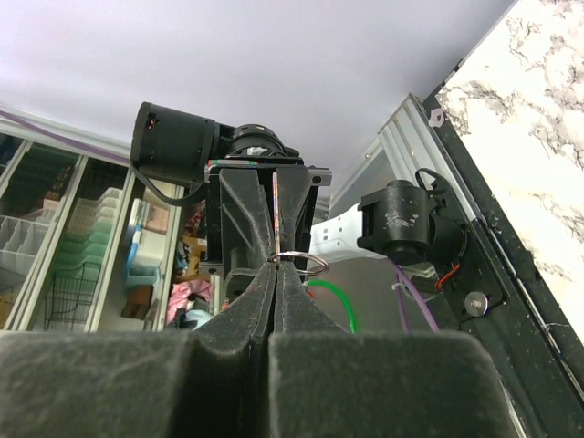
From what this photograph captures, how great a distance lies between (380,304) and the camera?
1.898ft

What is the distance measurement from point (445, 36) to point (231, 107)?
1.190 ft

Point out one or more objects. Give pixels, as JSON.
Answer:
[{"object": "key", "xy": [310, 257]}]

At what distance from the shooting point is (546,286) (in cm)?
36.7

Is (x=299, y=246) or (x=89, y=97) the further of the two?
(x=89, y=97)

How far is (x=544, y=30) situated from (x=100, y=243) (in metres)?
2.236

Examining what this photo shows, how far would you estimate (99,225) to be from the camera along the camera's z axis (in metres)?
2.161

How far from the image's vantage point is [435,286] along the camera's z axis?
1.583ft

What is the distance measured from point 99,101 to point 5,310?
166.5 centimetres

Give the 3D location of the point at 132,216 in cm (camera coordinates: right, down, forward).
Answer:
(-101.2, -2.6, 223.4)

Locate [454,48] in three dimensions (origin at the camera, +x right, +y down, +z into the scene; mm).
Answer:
(258, -276, 569)

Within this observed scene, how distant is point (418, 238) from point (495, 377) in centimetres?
37.3

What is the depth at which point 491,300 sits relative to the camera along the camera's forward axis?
1.349 feet

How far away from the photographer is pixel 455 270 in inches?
18.09

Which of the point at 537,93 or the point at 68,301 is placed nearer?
the point at 537,93

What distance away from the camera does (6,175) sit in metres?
2.068

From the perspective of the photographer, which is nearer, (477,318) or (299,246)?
(299,246)

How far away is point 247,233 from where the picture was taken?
0.197m
